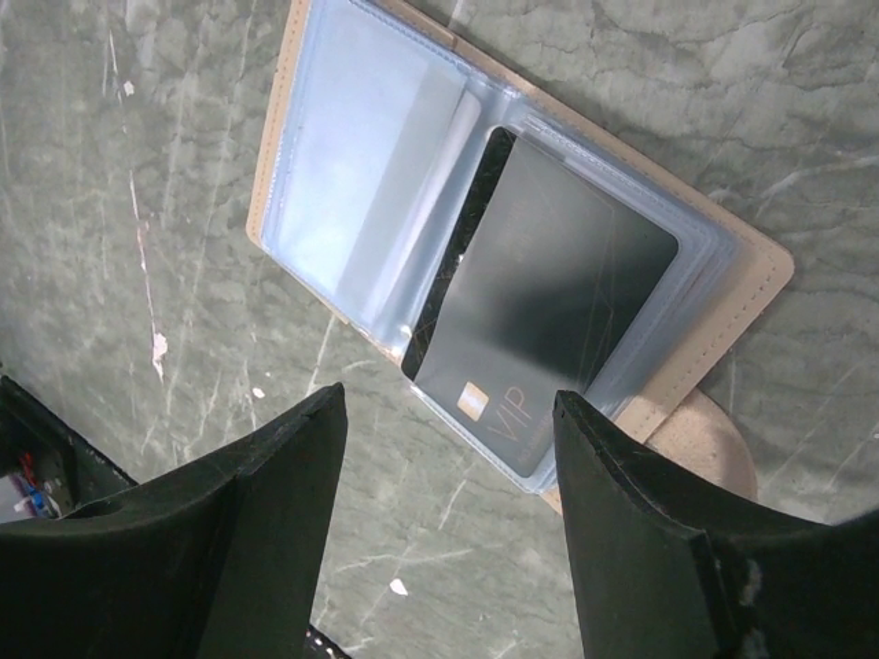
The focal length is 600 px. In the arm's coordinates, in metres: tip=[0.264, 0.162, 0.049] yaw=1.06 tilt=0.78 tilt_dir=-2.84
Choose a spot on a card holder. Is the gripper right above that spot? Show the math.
Card holder: at (537, 271)
Where the gripper would land: (499, 368)
Offset right in the picture ≈ 0.012 m
Offset up in the picture ≈ 0.031 m
Picture right, in the arm's axes = (cos(yaw), sin(yaw)) = (cos(1.06), sin(1.06)) = (0.489, 0.872)
Picture up, in the arm's axes = (-sin(yaw), cos(yaw)) = (-0.872, 0.489)
Move = offset right × picture right + offset up × picture up = 0.012 × (0.489, 0.872) + 0.031 × (-0.872, 0.489) = (-0.021, 0.026) m
New position = tip + move = (0.264, 0.162) + (-0.021, 0.026) = (0.243, 0.188) m
Length of the move = √((-0.021)² + 0.026²) = 0.033 m
Lined up (within 0.02 m)? 0.033 ≥ 0.02, so no
